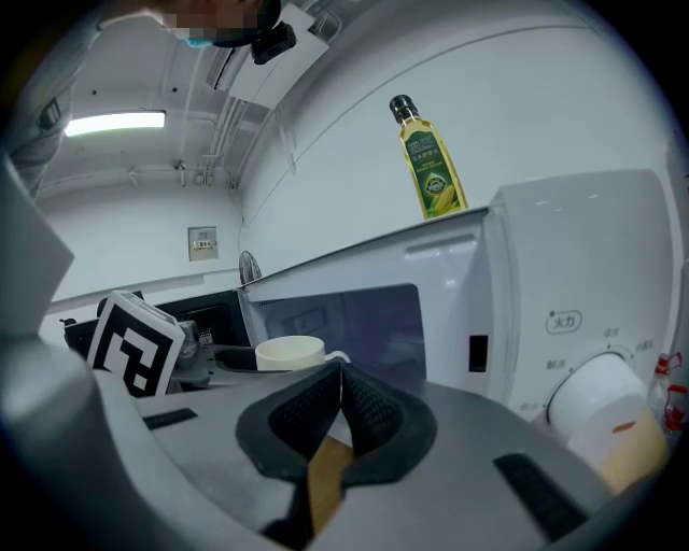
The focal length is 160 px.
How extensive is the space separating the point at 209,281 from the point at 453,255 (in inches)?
113.86

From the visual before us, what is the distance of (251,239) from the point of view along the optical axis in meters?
2.178

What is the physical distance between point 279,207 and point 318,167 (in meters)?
0.654

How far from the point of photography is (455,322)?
77 mm

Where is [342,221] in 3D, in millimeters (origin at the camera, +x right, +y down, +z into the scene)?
(-10, -385, 1015)

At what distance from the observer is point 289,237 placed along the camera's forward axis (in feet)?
4.820

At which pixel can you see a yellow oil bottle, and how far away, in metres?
[427, 161], 0.140 metres

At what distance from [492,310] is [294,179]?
5.388 ft

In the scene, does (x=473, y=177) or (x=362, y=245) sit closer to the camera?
(x=362, y=245)

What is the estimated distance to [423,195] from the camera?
15.2cm

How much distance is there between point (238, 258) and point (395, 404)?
2954mm

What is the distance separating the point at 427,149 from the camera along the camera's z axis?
13.6cm

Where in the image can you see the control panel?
[587, 324]

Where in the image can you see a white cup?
(287, 353)

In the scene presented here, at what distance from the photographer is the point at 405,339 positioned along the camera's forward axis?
14.31 inches

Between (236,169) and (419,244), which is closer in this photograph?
(419,244)

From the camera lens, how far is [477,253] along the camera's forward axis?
0.065 m

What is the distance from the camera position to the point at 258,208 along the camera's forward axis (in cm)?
187.2

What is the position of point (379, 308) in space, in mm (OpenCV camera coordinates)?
(89, 70, 405)

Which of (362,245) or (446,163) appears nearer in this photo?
(362,245)
